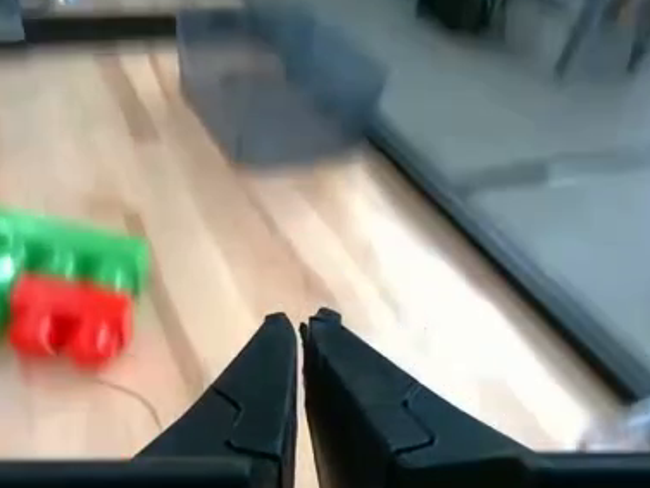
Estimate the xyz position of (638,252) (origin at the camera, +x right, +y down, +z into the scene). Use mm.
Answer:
(1095, 31, 2116)

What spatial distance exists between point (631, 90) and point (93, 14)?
342.5 centimetres

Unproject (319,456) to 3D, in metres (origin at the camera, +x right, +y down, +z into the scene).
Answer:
(-0.001, 0.035, 0.093)

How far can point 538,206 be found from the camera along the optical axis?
2.249 m

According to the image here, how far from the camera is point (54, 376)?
28.7cm

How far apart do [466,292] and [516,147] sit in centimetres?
235.4

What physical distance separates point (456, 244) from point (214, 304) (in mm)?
199

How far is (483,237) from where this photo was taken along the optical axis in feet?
1.429

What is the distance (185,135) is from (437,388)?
1.018 ft

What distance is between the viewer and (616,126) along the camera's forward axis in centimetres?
295.9

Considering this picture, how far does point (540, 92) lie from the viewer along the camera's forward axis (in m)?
3.144

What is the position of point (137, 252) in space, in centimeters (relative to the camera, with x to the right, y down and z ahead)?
(-11.3, 0.5, 32.7)

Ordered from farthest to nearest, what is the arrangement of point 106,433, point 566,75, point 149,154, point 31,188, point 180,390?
point 566,75, point 149,154, point 31,188, point 180,390, point 106,433

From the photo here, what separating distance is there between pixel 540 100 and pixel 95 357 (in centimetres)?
313.8

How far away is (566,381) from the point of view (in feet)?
1.181

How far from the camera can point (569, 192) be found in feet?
7.795

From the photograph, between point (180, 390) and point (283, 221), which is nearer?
point (180, 390)

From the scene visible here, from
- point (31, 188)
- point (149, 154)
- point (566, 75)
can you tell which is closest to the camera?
point (31, 188)

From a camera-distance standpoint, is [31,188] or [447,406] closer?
[447,406]

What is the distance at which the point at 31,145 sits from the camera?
1.452 ft

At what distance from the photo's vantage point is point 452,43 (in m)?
3.510

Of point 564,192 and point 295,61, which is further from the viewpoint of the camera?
point 564,192

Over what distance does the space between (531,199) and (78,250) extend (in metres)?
2.174
